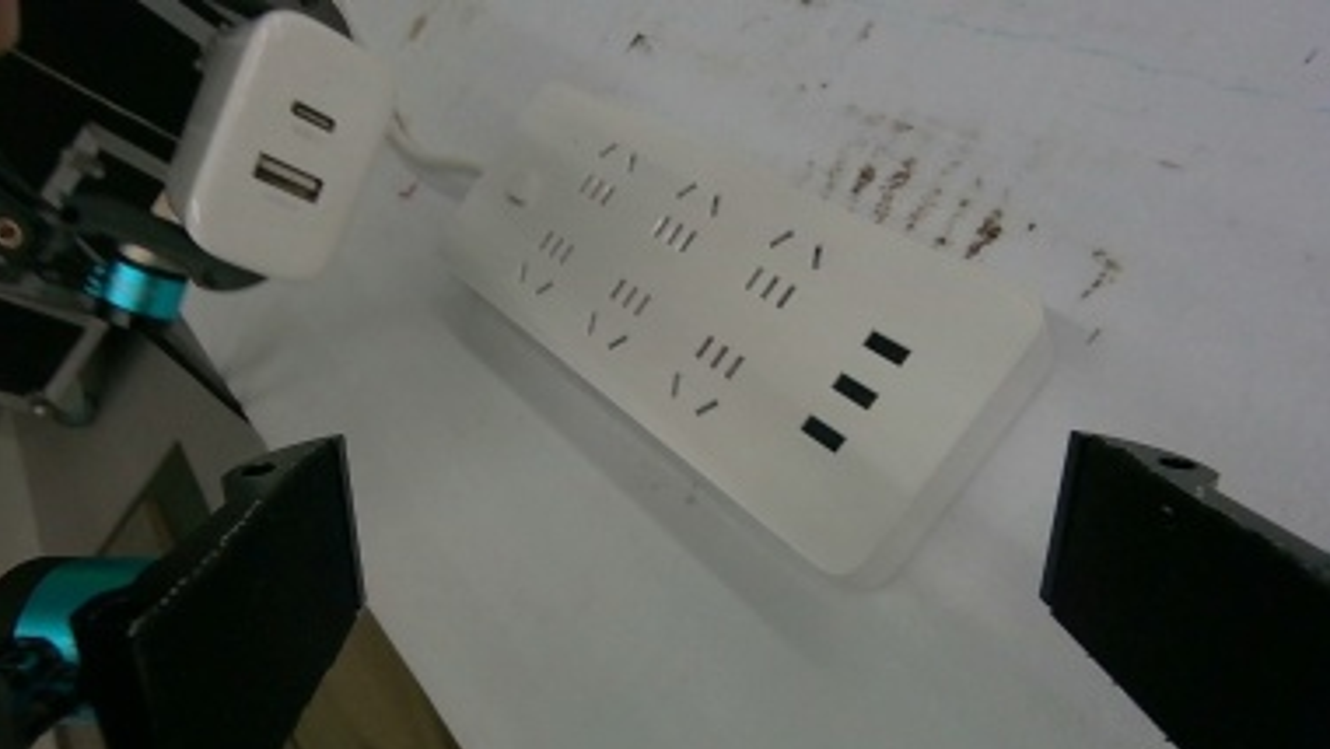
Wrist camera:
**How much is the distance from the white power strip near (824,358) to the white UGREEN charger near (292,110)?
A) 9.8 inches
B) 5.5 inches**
B) 5.5 inches

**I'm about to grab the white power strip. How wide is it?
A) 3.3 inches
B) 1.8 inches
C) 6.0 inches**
A) 3.3 inches

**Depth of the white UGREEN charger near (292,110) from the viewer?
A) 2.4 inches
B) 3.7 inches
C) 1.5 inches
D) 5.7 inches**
D) 5.7 inches

